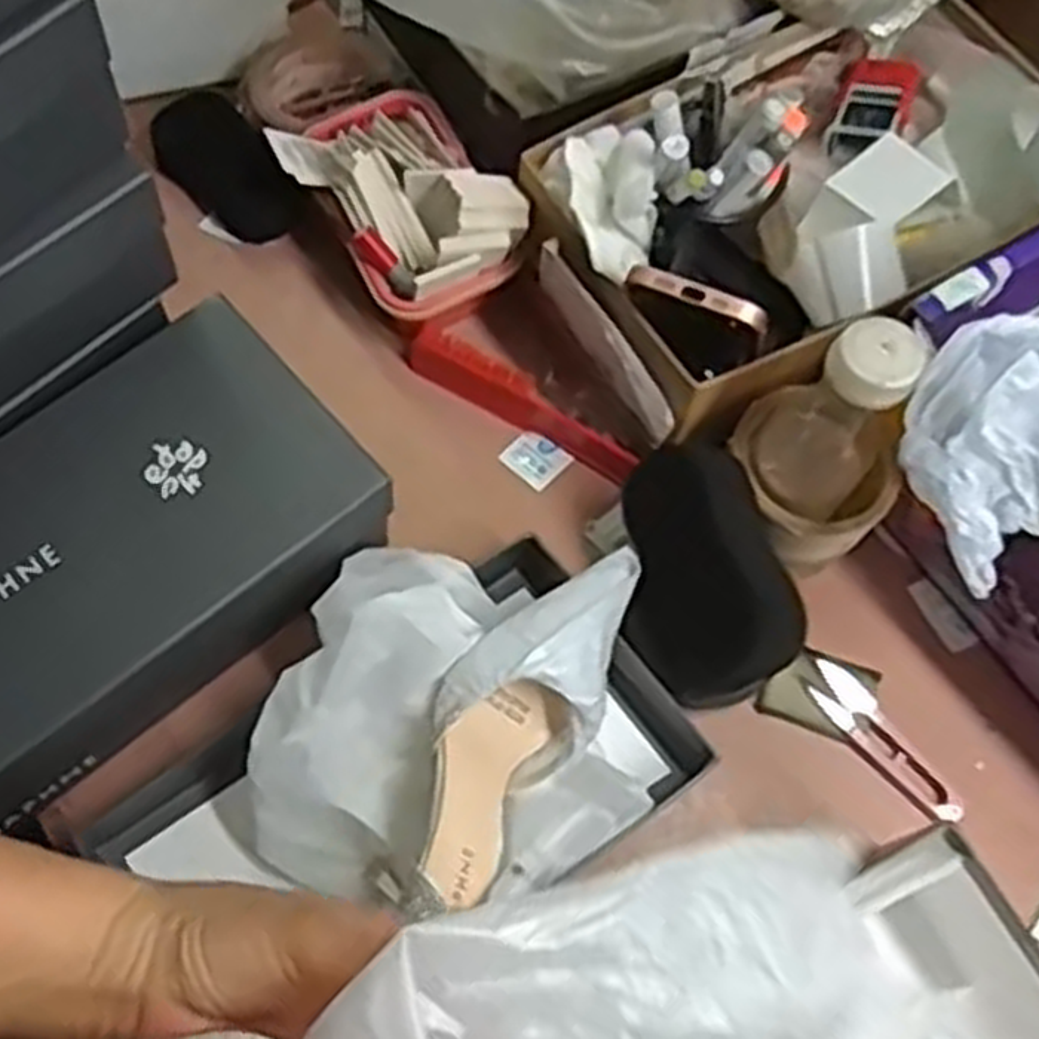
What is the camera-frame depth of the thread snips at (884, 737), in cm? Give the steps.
Edge pixels: (810, 658), (960, 820)
Physical size across the line of sight: about 12.1 cm
Size in the image = sqrt((960 - 810)^2 + (820 - 658)^2) = 221 px
Focal length: about 1150 px
Depth = focal length * physical size / size in the image = 1150 * 12.1 / 221 = 63.0 cm
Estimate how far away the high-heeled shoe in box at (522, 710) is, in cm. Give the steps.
Edge pixels: (622, 549), (447, 912)
Physical size across the line of sight: about 20.9 cm
Size in the image = sqrt((622 - 447)^2 + (912 - 549)^2) = 403 px
Depth = focal length * physical size / size in the image = 1150 * 20.9 / 403 = 59.6 cm
